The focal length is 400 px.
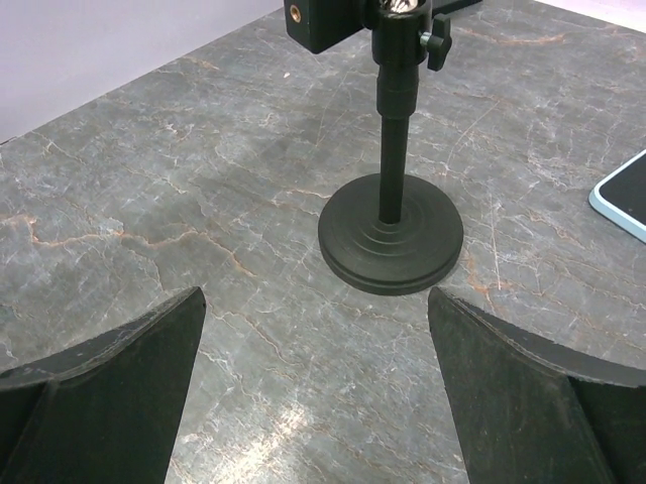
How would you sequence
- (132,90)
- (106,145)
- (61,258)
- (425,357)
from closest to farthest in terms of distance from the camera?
(425,357)
(61,258)
(106,145)
(132,90)

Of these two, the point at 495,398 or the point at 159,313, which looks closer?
the point at 495,398

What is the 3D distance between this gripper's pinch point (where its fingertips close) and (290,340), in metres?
0.135

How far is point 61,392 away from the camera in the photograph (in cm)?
6.7

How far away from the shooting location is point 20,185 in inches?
15.77

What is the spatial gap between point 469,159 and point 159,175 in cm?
29.6

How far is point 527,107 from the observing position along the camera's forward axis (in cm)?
39.3

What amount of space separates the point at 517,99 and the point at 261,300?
0.328 meters

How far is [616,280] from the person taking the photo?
0.276m

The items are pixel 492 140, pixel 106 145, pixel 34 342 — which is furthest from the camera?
pixel 106 145

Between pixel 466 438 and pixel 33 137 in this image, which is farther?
pixel 33 137

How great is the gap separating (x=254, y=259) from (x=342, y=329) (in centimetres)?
9.3

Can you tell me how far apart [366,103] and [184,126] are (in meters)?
0.200

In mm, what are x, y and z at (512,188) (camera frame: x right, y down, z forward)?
(162, -46, 334)

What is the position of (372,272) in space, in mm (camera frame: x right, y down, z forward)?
(37, 22, 284)

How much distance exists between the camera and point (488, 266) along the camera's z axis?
292 millimetres

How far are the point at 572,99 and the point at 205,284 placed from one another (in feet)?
1.298

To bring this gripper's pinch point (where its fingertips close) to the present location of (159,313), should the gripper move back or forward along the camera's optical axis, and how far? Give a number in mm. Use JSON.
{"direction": "back", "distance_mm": 33}

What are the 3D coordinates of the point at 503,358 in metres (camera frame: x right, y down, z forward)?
(0.042, 0.027, 0.090)

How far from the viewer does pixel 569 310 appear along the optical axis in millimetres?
266

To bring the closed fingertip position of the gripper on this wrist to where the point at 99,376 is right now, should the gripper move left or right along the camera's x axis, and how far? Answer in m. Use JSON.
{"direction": "left", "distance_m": 0.043}

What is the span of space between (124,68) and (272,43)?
8.60 inches

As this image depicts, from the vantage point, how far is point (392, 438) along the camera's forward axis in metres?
0.232

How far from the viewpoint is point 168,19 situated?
0.557m

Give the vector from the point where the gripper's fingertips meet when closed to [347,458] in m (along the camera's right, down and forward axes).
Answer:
(0.017, 0.105, 0.079)

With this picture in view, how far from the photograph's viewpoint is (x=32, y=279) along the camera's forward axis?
32.8 cm
